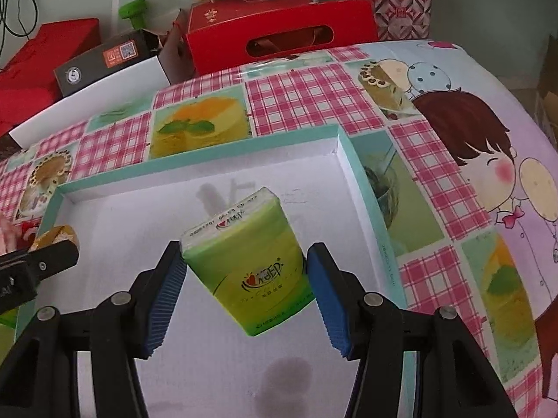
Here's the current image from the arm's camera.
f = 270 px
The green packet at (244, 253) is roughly 4.3 centimeters across.
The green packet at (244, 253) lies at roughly 10.6 centimeters from the camera.
